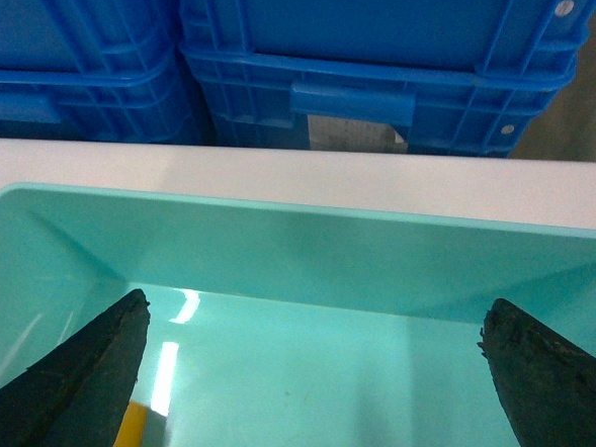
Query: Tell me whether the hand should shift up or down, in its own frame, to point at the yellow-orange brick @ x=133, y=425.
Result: down
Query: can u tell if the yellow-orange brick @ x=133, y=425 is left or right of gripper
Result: left
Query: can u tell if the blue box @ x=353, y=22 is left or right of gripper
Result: right
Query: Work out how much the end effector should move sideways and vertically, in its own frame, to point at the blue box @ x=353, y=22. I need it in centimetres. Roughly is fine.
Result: right by 4 centimetres and up by 4 centimetres
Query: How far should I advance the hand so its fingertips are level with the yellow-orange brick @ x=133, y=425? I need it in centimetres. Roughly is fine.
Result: 5 centimetres
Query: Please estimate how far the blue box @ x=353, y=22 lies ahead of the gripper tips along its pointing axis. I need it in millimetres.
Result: 264 millimetres
